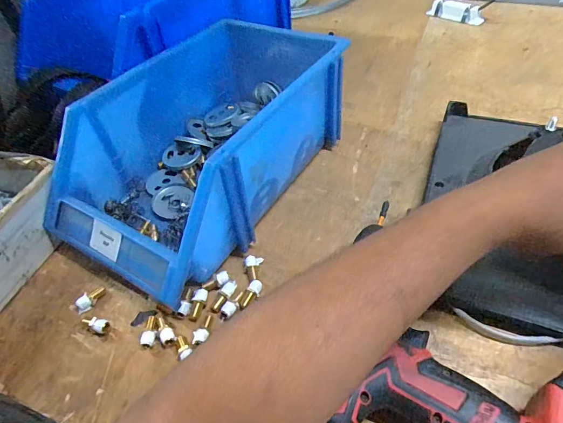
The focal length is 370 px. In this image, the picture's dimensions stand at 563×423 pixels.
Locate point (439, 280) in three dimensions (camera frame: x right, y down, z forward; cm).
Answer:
(9.8, 4.3, 22.9)

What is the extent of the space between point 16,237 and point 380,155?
1.378 feet

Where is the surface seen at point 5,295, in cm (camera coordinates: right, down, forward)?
(-27.2, 8.3, 36.5)

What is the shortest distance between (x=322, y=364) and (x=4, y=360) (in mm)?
299

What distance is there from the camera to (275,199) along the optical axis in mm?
427

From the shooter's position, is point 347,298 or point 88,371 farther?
point 88,371

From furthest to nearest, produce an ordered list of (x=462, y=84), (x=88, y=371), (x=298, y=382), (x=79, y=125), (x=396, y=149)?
(x=462, y=84) > (x=396, y=149) > (x=79, y=125) > (x=88, y=371) > (x=298, y=382)

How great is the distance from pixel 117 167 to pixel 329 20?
1.968ft

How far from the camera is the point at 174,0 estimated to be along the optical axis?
1.531 ft

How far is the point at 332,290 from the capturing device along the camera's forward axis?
0.225 meters

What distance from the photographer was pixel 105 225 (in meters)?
0.351

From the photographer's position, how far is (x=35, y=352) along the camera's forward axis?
0.336 metres

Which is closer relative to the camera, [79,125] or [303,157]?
[79,125]

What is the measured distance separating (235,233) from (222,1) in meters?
0.363

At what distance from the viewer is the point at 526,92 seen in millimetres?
565

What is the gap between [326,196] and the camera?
441 millimetres

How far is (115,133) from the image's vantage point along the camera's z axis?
407mm

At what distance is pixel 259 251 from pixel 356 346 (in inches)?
7.49

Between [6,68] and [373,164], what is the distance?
0.519 meters

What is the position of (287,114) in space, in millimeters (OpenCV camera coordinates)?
(6, -96, 368)

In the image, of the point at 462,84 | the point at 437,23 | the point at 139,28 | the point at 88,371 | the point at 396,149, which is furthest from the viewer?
the point at 437,23

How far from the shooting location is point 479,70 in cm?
62.1

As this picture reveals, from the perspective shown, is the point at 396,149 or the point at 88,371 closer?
the point at 88,371
